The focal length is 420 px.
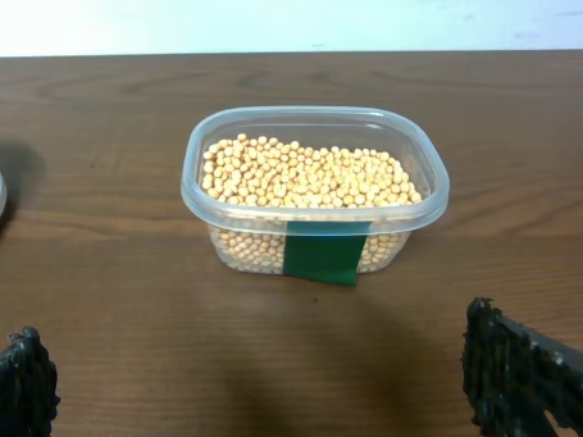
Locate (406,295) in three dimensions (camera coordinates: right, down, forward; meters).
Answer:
(0.074, 0.050, 0.283)

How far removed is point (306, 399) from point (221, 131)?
0.181 metres

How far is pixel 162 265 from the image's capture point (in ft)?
0.931

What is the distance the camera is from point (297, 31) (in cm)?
54.9

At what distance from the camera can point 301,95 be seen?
47.7 centimetres

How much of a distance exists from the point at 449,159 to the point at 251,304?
241 millimetres

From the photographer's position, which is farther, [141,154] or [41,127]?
[41,127]

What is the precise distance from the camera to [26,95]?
448 millimetres

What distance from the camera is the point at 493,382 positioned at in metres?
0.088

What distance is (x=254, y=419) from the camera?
0.216 metres

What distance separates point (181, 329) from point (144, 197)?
13.2 cm

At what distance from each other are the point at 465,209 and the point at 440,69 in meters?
0.270

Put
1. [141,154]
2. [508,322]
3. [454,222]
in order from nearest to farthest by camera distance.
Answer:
[508,322] < [454,222] < [141,154]

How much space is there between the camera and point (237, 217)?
0.737 feet

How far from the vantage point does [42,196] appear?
1.071 ft

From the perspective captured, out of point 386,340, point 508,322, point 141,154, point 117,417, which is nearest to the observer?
point 508,322

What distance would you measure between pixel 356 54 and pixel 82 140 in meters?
0.373

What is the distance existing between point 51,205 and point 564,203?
42.0cm

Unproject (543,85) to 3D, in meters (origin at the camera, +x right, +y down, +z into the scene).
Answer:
(0.297, -0.159, 0.525)

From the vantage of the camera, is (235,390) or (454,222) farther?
(454,222)

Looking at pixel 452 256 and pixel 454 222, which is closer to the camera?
pixel 452 256

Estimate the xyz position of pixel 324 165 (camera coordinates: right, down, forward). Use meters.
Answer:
(0.022, -0.037, 0.297)

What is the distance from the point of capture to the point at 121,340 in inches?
9.48
